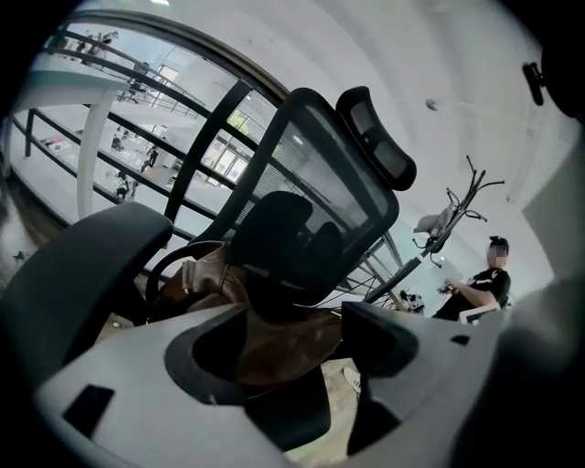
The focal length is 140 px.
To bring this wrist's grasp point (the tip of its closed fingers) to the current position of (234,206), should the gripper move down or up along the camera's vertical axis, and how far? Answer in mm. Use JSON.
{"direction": "up", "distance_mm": 111}

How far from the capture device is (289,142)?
0.906 feet

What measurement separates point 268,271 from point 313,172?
0.280m

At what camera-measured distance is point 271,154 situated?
272 millimetres

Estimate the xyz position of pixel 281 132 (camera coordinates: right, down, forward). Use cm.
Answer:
(-2.8, -22.4, 26.3)

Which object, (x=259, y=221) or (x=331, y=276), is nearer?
(x=259, y=221)

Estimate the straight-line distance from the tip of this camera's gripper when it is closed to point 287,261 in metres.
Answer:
0.260

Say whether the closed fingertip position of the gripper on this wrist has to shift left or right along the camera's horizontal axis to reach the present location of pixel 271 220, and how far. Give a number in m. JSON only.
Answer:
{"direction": "left", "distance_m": 0.059}

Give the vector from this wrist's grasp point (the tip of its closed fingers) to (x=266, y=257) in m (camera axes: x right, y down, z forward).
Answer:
(-0.078, 0.008, 0.233)

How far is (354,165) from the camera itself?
34.5cm

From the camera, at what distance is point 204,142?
0.375 meters

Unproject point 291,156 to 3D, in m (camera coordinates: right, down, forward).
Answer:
(-0.006, -0.174, 0.288)

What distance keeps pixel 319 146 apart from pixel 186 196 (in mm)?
542

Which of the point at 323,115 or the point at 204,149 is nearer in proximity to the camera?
the point at 323,115

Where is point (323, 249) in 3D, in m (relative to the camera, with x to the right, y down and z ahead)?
(0.085, 0.048, 0.393)

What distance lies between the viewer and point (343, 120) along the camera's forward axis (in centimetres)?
28.3

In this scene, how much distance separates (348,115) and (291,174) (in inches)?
8.85

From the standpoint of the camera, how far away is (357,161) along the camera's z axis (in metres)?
0.345

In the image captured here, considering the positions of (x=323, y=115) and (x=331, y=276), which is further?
(x=331, y=276)

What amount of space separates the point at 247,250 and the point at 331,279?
28.8 cm

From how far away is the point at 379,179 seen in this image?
38.3cm

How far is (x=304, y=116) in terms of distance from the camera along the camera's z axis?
0.868ft

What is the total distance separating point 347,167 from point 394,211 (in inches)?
9.87

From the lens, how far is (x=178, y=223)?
0.539 meters

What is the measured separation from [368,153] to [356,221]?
0.693 feet
